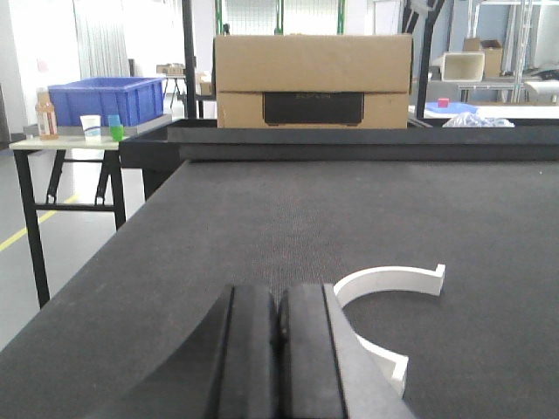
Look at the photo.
Please report the distance between the lens and the blue bin near (106, 99). (Unit: metres)
1.580
Which one is less deep in the scene, pixel (245, 129) or pixel (387, 221)?
pixel (387, 221)
If I drew a straight line from pixel (304, 294) to the cardboard box near (313, 79), how long would it be? (Unit: metres)
0.954
From this vantage point, how far off is pixel (166, 211)? (Unit: metres)
0.714
